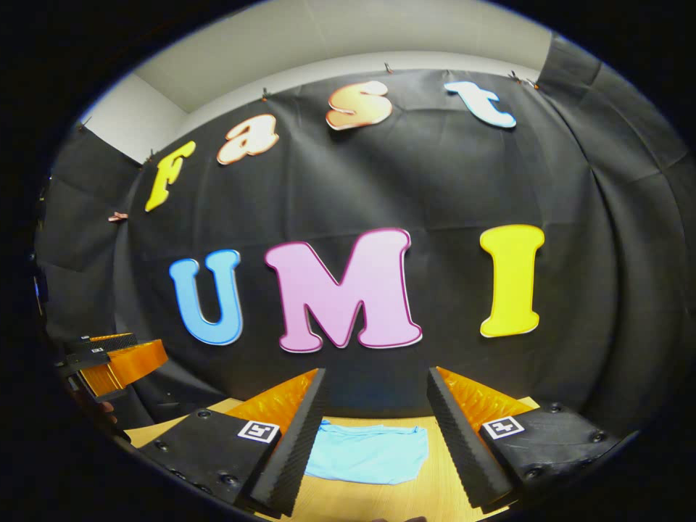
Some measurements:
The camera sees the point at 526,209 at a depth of 32.5 centimeters.
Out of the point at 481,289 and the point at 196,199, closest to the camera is the point at 481,289.
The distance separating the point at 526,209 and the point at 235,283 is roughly 59.7 centimeters.
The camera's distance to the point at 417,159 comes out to 36.4 centimeters.
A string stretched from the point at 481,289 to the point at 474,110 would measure 43.1 centimeters.
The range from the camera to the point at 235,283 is 44.2 centimeters.
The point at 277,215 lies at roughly 41.4 centimeters from the camera.
